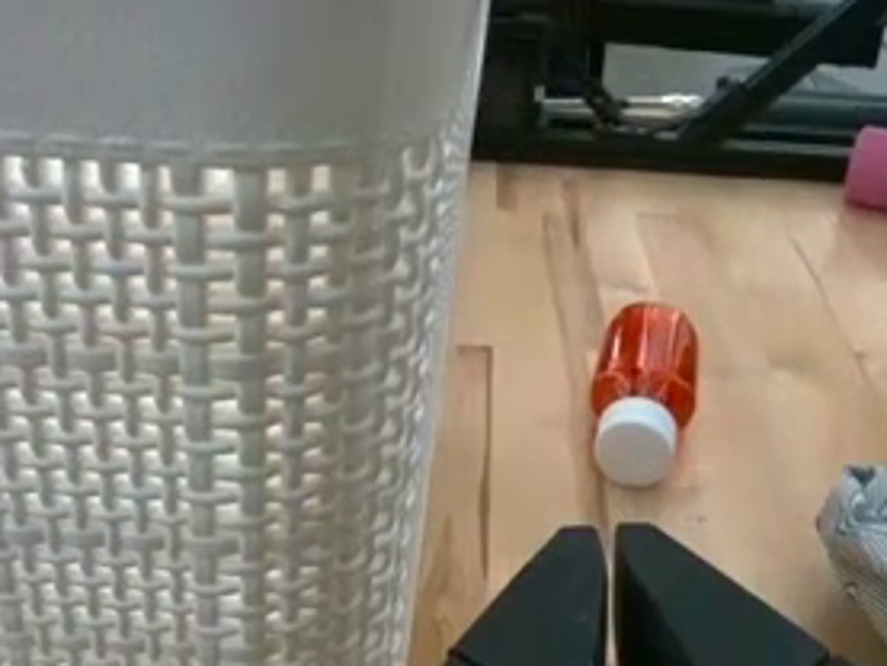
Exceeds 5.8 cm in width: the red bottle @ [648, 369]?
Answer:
No.
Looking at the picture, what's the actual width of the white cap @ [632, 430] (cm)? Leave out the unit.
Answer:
3.0
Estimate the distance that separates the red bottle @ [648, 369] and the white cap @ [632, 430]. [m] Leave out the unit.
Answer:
0.041
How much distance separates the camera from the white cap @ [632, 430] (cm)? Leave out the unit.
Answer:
37.9
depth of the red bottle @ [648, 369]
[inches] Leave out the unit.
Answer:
16.2
